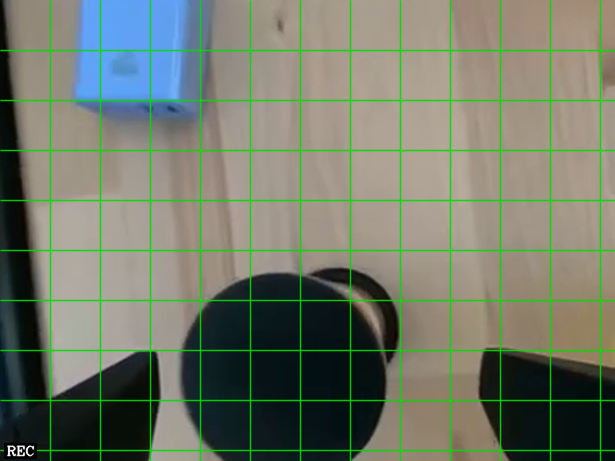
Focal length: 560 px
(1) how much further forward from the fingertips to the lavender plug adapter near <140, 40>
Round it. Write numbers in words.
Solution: thirteen centimetres
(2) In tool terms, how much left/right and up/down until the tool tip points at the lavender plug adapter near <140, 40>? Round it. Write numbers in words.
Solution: left by six centimetres and up by seven centimetres
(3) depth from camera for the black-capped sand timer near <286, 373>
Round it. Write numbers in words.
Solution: eleven centimetres
